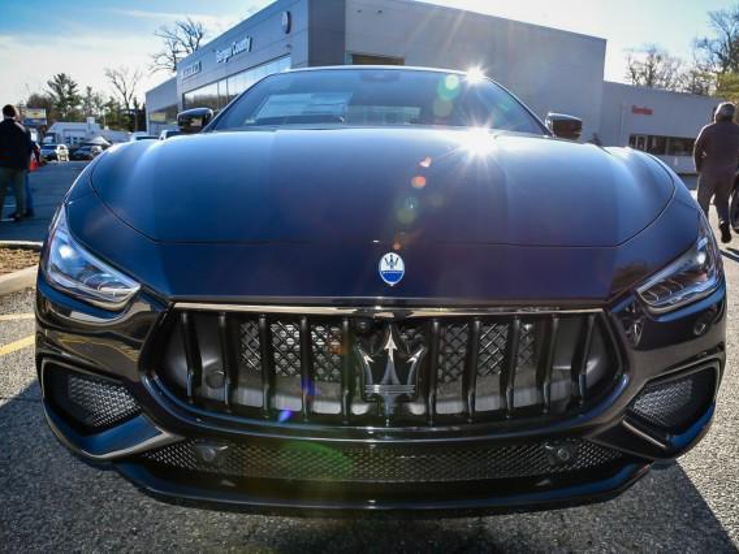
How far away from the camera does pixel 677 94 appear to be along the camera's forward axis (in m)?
32.9

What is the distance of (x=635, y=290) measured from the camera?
4.32 ft

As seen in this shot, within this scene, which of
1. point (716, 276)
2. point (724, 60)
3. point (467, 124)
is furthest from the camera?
point (724, 60)

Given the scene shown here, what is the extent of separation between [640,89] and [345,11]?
63.6ft

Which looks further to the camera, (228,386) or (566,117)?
(566,117)

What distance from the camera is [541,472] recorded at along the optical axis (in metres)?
1.29

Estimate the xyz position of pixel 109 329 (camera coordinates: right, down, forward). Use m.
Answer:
(-0.59, 0.12, 1.33)

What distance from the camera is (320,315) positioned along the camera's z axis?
48.7 inches

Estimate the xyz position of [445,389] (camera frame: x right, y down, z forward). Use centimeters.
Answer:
(17, 25, 127)

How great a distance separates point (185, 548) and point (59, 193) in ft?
48.8

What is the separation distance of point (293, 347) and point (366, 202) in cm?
42

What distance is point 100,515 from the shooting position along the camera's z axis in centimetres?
168

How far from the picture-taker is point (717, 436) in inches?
83.5

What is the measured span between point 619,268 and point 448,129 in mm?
1019

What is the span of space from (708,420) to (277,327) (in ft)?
3.58

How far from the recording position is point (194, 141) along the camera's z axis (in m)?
1.92

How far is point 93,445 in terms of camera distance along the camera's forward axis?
53.4 inches

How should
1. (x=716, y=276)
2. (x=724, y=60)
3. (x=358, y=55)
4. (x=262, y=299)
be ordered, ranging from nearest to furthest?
(x=262, y=299) → (x=716, y=276) → (x=358, y=55) → (x=724, y=60)

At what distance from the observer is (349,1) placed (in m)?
19.1

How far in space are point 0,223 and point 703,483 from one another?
964 centimetres

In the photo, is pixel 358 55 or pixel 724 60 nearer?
pixel 358 55

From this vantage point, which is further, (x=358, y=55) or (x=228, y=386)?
(x=358, y=55)

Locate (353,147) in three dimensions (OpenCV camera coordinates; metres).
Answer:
(-0.05, -0.39, 1.76)
